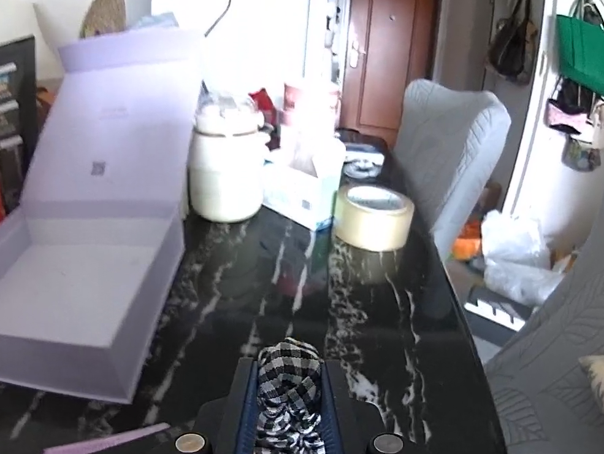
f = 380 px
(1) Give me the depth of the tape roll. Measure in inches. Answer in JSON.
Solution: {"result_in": 17.5}
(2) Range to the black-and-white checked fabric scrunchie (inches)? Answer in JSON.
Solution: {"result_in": 4.4}
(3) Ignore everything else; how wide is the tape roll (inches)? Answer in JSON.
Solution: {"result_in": 3.8}
